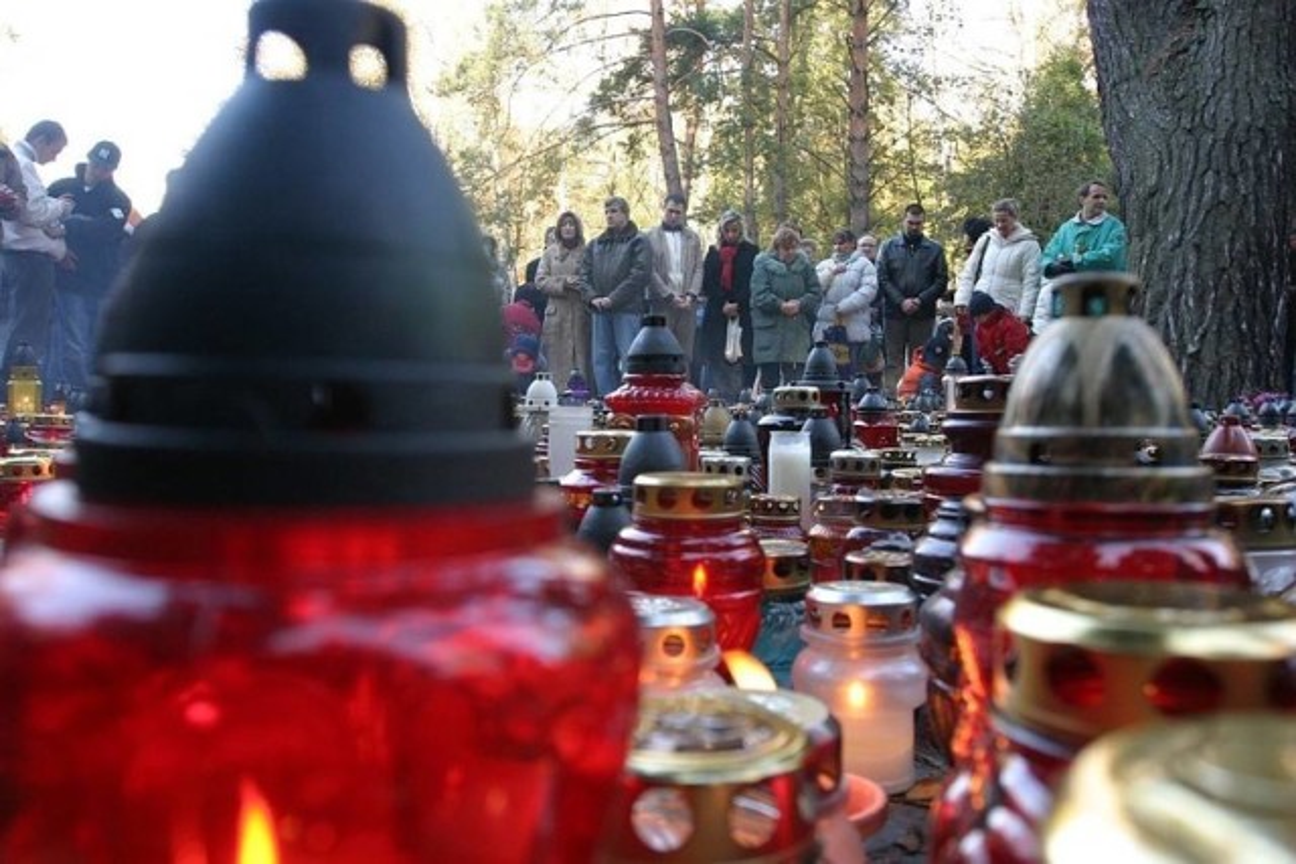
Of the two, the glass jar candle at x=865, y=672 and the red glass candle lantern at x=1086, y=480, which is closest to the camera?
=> red glass candle lantern
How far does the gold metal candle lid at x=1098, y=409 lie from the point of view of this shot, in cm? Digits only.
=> 92.6
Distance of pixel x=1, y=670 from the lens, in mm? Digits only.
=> 816
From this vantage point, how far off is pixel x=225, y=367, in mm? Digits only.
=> 822
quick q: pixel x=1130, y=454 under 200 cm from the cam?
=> Yes.
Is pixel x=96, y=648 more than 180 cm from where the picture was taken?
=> No.
